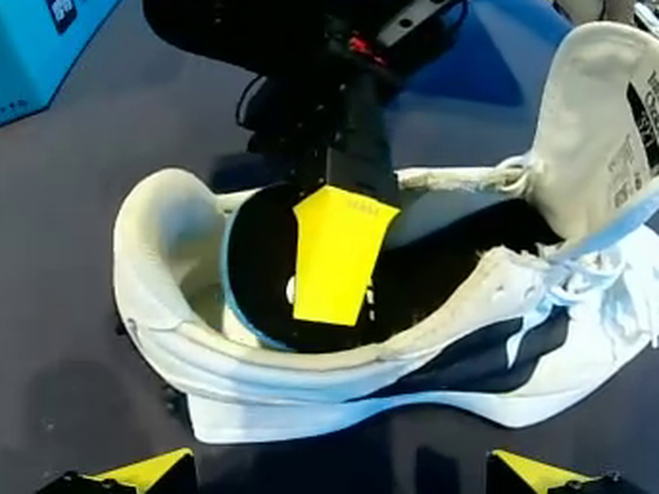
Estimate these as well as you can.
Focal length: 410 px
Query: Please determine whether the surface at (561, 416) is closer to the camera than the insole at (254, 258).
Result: no
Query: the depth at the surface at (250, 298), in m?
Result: 0.120 m
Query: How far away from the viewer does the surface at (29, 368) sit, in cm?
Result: 18.9 cm
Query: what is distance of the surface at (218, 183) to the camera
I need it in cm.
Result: 26.1 cm
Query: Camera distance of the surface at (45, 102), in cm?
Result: 31.6 cm
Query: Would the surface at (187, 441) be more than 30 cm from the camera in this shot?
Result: no
